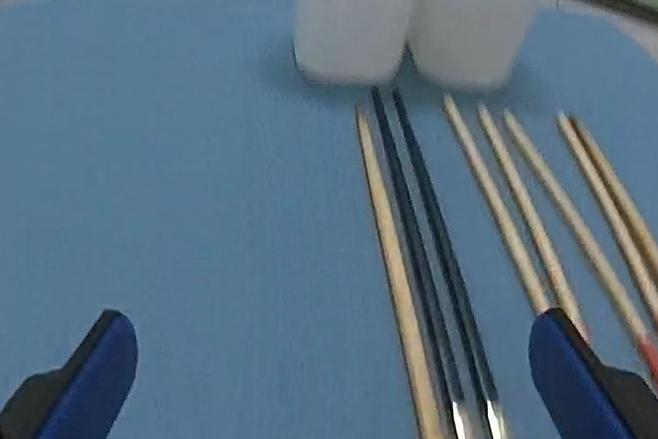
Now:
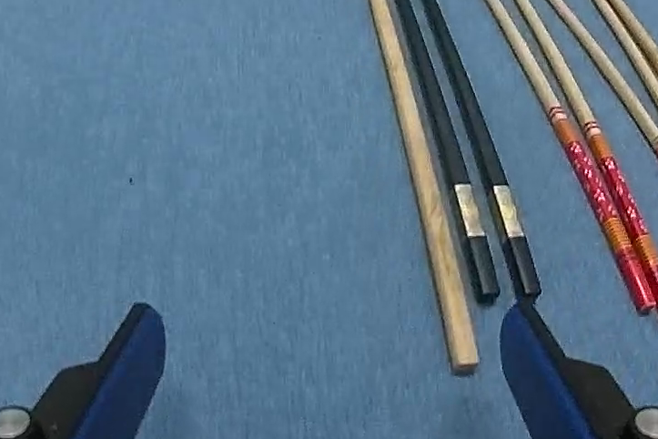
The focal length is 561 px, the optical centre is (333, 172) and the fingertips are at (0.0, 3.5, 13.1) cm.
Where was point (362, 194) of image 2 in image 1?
[363, 408]
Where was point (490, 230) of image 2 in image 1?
out of view
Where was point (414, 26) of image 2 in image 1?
[415, 230]
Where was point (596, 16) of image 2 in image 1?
[588, 197]
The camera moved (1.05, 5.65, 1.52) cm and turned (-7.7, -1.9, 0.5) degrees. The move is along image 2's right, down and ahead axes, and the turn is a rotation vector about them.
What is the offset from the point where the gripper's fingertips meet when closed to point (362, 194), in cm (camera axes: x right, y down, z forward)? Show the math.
In image 1: (363, 408)
Lens distortion: too large to triangulate
Depth: about 18.5 cm
Right of the camera = (x - centre x) * depth / focal length = (362 - 333) * 18.5 / 561 = 1.0 cm
Down from the camera = (y - centre y) * depth / focal length = (194 - 172) * 18.5 / 561 = 0.7 cm
From the fingertips = (right, down, depth) - fingertips = (1.0, 0.7, 18.5) - (0.0, 3.5, 13.1) = (1.0, -2.8, 5.4) cm
Between the fingers? no
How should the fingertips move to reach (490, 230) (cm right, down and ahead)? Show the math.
In image 1: out of view, so can't triangulate
Depth: about 17.9 cm
Right of the camera: about 5.2 cm
Down from the camera: about 1.9 cm
From the fingertips = (right, down, depth) - fingertips = (5.2, 1.9, 17.9) - (0.0, 3.5, 13.1) = (5.2, -1.6, 4.8) cm
Between the fingers? no
